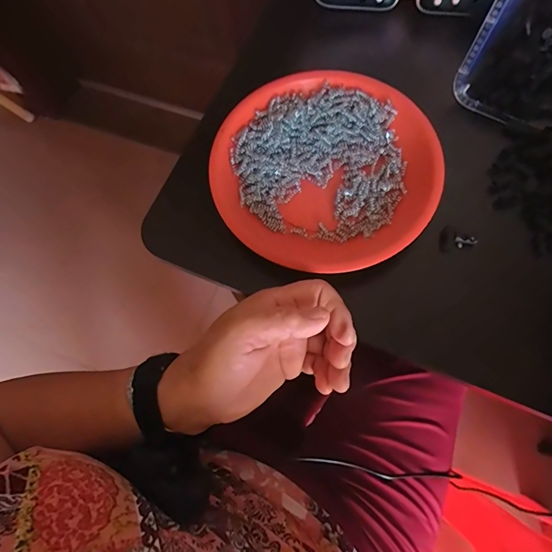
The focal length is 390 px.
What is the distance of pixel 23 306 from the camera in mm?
1559

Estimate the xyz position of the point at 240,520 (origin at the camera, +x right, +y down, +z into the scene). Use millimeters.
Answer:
(-24, 169, 267)

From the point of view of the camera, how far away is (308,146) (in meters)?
0.355

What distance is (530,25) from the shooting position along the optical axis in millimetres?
352

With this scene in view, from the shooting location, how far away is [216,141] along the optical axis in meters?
0.348

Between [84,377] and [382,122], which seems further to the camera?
[382,122]

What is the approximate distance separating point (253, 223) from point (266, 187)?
3.8cm

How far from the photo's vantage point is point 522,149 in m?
0.346

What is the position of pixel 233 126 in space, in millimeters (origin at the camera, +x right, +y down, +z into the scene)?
(-39, -137, 356)

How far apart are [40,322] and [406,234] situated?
5.648 ft

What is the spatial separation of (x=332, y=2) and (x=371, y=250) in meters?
0.279

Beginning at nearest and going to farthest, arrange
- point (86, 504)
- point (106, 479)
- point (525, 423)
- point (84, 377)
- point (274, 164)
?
1. point (86, 504)
2. point (106, 479)
3. point (84, 377)
4. point (274, 164)
5. point (525, 423)

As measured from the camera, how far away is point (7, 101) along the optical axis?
1234mm

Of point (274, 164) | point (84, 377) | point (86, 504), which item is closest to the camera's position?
point (86, 504)

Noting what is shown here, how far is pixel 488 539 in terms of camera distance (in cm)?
55.2

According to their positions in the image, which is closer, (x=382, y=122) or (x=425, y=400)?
(x=382, y=122)

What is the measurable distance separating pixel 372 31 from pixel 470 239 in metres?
0.270

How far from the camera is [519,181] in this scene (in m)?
0.344

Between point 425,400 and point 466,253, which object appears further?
point 425,400

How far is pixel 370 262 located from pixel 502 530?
50.4cm

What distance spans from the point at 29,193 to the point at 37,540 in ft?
4.948

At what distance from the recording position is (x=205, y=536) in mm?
240

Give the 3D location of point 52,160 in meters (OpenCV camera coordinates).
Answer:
(-0.795, -0.411, 1.376)
